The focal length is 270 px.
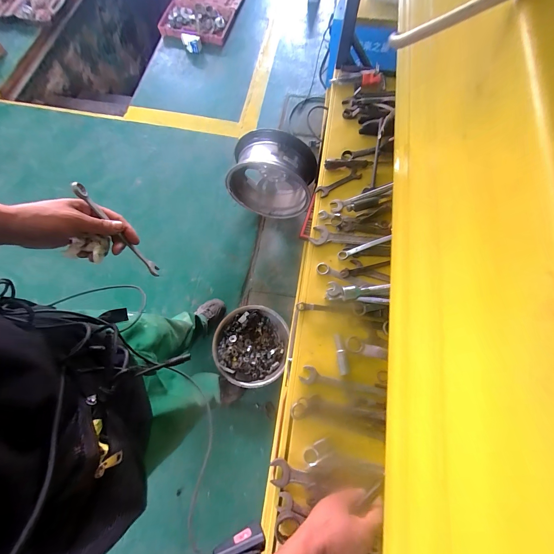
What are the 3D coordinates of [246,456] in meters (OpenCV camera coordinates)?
(-0.129, 0.750, 1.107)

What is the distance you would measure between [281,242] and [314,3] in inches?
78.95

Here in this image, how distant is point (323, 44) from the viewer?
1.71 meters

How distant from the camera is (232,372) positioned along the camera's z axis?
1.17 meters

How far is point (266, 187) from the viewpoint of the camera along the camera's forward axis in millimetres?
1462

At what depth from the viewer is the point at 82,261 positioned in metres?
1.43

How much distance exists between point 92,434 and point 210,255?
1142mm

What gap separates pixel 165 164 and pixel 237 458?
1594mm

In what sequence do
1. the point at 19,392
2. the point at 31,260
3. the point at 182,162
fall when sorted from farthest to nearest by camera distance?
the point at 182,162 → the point at 31,260 → the point at 19,392

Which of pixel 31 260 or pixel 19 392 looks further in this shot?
pixel 31 260

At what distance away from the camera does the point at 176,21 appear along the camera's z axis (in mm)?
1918

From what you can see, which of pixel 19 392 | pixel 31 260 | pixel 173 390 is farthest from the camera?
pixel 31 260

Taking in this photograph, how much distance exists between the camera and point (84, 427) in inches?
12.05

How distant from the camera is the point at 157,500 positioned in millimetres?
1086

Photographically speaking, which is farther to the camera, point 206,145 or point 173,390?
point 206,145

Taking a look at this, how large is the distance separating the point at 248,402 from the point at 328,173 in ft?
3.40

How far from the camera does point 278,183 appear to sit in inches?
55.99

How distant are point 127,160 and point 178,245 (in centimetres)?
72.0

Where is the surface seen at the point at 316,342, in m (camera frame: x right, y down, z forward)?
(0.080, 0.133, 0.542)

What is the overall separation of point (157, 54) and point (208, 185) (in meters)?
1.01

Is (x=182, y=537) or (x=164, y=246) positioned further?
(x=164, y=246)

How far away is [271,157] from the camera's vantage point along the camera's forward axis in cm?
116.4

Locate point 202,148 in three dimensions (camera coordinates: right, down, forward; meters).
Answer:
(-0.458, -0.784, 1.622)
